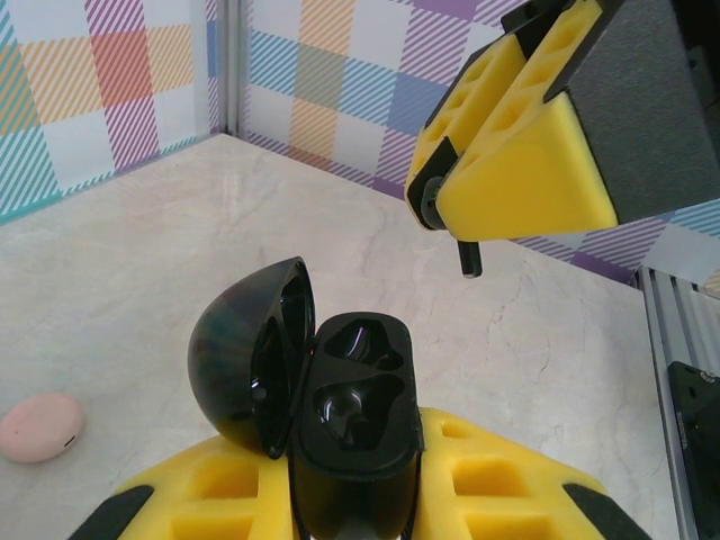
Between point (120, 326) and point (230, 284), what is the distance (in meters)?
0.114

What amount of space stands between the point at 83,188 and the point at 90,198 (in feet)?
0.181

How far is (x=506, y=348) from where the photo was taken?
1.534ft

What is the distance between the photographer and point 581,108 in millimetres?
95

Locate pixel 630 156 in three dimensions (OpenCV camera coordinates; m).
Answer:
(0.063, -0.026, 0.100)

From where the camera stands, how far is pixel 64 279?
436 millimetres

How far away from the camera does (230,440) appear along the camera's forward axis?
0.066 m

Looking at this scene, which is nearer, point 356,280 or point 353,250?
point 356,280

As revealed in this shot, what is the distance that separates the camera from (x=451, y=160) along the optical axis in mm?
133

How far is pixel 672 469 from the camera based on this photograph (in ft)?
1.264

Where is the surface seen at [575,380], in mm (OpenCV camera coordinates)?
(226, 111, 447)

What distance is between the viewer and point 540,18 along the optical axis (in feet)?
0.442

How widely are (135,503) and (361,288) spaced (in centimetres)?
45.0

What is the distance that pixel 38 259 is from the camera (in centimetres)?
45.2

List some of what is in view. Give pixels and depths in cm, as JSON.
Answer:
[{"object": "black charging case", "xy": [358, 394], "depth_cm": 7.8}]

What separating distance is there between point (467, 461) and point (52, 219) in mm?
578

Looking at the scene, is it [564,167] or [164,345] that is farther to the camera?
[164,345]

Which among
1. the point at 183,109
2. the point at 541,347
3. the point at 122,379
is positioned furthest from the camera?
the point at 183,109
